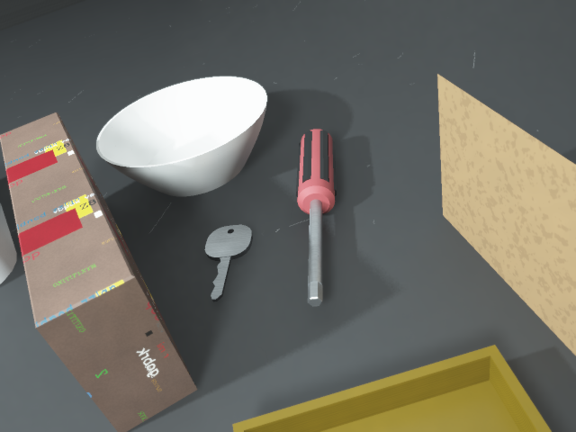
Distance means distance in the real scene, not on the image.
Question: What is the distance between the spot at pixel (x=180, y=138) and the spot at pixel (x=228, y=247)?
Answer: Approximately 14 centimeters.

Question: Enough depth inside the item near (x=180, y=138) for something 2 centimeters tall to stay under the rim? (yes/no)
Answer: Yes.

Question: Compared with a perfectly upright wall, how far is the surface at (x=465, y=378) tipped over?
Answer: Approximately 0°.

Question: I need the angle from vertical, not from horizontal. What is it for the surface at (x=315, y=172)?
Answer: Approximately 82°.

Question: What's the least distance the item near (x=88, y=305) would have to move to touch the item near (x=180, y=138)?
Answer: Approximately 1 centimeter.

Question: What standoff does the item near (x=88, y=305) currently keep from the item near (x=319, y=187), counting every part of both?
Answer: Approximately 6 centimeters.

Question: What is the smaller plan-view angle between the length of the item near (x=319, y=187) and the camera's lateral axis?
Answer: Approximately 87°.

